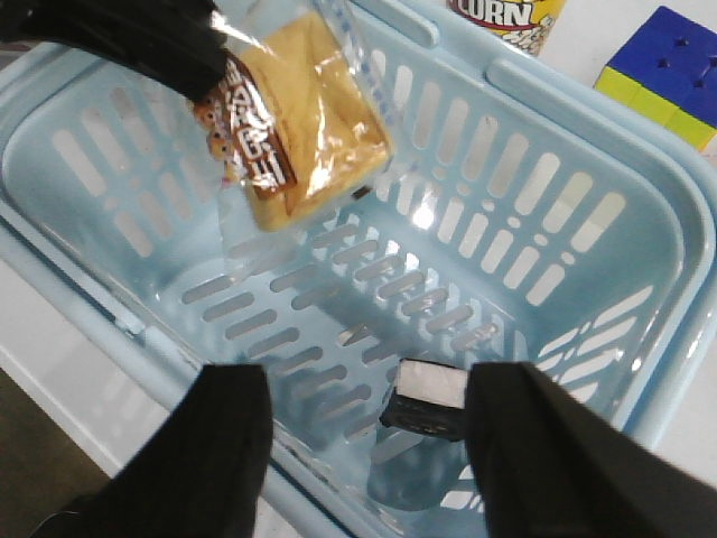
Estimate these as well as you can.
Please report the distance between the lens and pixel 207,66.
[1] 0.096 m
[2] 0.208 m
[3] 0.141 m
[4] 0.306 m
[2] 0.208 m

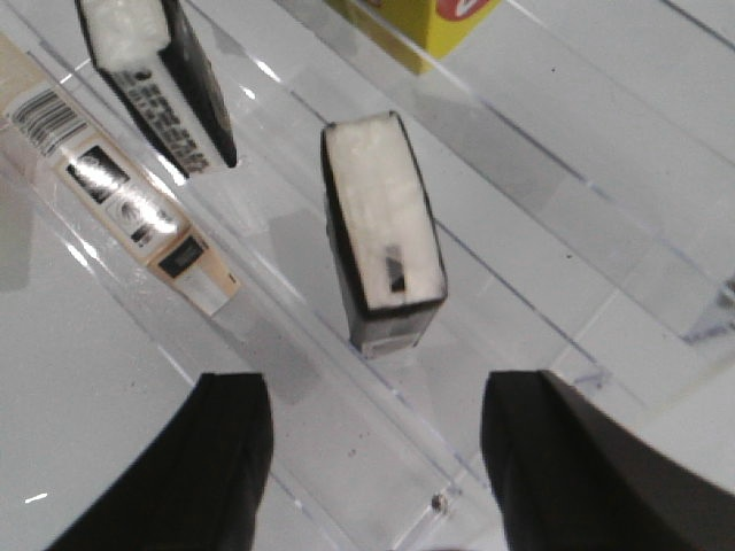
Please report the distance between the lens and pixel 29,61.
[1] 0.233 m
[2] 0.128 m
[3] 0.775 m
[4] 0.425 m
[1] 0.233 m

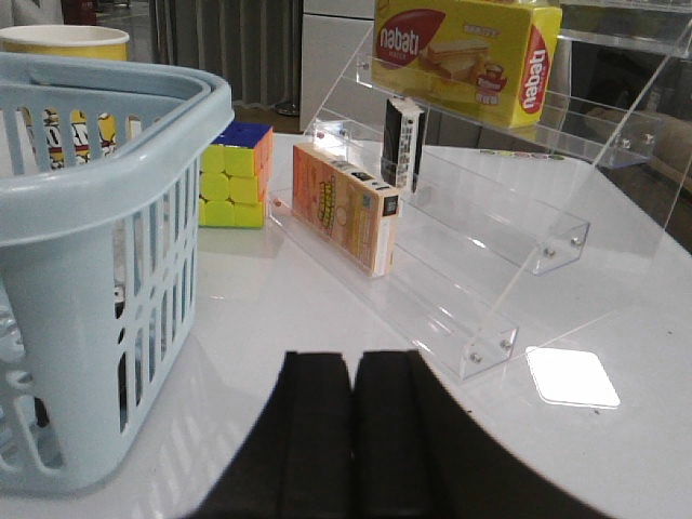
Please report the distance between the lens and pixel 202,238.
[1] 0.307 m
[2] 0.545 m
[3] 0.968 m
[2] 0.545 m

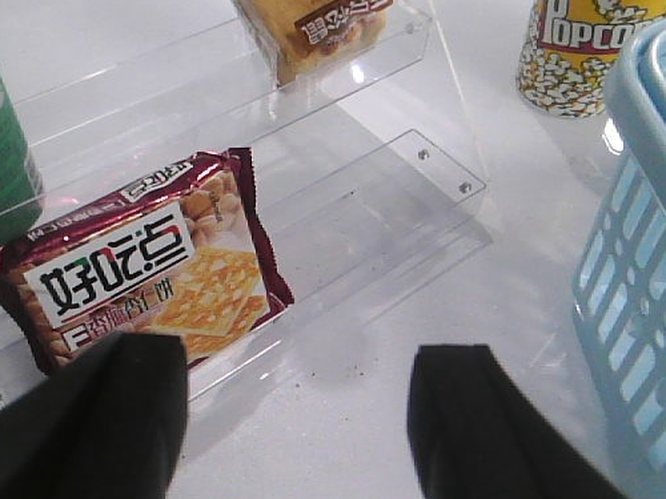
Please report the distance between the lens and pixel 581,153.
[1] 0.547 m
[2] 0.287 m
[1] 0.547 m

